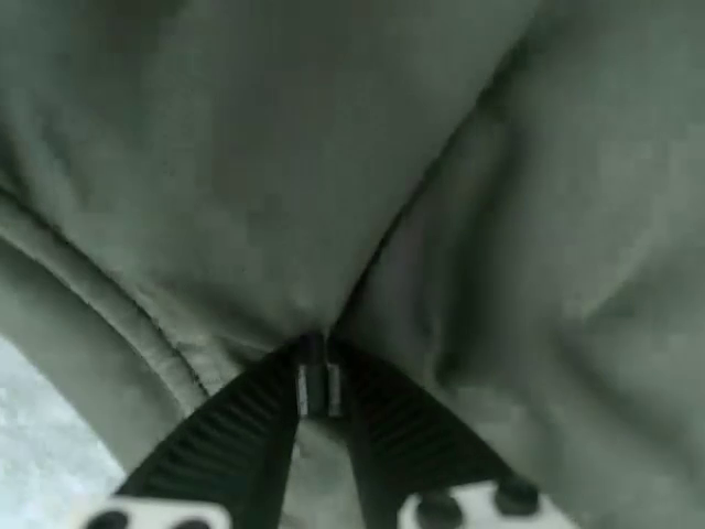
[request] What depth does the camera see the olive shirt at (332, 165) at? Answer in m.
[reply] about 0.103 m
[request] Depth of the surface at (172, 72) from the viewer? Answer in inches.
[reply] about 3.8 in
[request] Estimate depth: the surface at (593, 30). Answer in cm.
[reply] about 9.1 cm
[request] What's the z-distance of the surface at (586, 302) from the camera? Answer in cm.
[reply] about 11.1 cm
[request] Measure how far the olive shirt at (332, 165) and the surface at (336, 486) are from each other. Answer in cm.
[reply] about 8.6 cm
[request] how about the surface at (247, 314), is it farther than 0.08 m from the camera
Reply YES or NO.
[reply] YES
